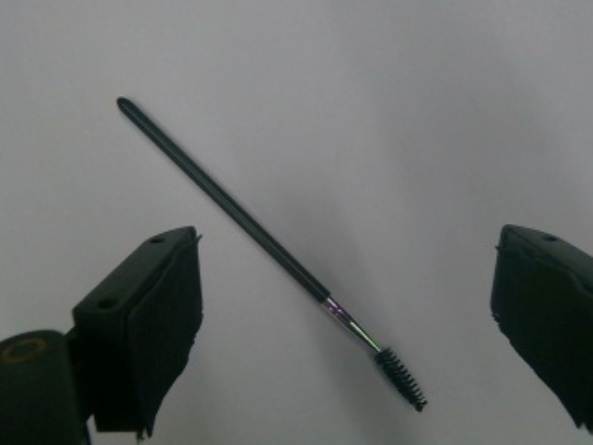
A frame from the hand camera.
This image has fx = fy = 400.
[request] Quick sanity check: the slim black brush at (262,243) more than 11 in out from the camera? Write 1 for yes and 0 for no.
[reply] 0
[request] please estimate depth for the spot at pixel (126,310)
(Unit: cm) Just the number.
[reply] 6.5
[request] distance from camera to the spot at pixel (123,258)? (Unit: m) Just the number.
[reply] 0.168
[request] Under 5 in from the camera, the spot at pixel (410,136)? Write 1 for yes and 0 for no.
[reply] 0
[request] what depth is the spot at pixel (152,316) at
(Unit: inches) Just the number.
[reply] 2.8
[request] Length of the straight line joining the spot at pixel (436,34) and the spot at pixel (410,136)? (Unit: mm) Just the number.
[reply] 44
